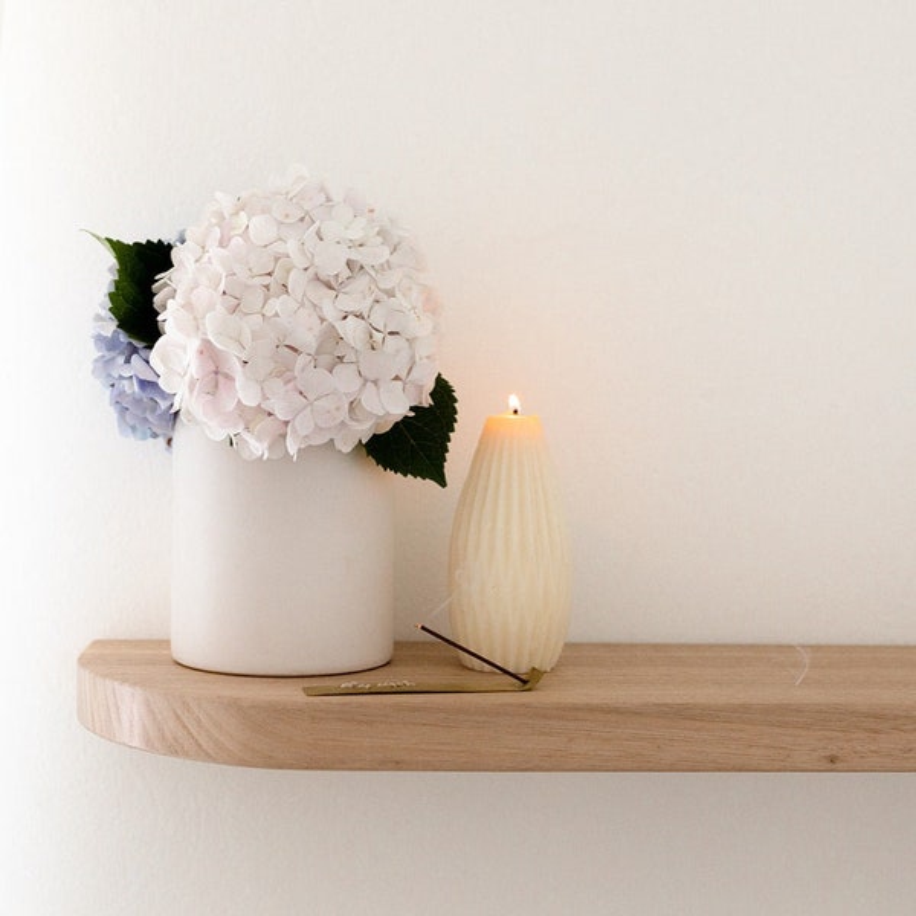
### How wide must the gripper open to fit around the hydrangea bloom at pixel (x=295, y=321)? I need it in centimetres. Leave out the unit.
15.2

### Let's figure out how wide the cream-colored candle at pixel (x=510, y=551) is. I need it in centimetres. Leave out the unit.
6.7

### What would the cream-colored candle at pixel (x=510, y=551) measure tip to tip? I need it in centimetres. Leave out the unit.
15.9

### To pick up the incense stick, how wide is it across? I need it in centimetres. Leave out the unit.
0.4

